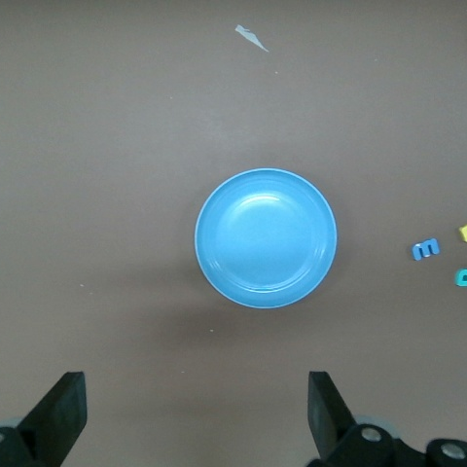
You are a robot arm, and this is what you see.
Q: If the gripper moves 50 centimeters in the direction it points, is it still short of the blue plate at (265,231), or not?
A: No
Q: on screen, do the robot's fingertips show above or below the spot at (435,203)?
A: Below
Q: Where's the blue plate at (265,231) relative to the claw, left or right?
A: Right
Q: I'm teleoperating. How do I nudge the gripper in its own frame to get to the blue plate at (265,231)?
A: Right by 7.1 centimeters, up by 3.9 centimeters, forward by 38.2 centimeters
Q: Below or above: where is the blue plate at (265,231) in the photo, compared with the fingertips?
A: Above
